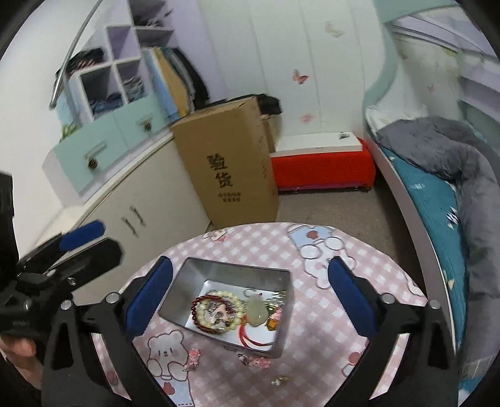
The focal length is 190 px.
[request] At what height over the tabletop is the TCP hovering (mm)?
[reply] 144
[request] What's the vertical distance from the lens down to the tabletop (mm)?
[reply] 250
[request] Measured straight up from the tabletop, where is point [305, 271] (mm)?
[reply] 0
